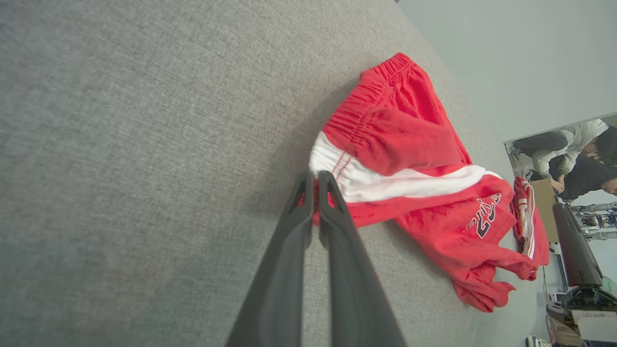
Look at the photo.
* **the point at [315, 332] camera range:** 13.5 cm.
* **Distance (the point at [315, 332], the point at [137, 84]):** 15.8 cm.
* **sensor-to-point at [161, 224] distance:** 9.6 cm.
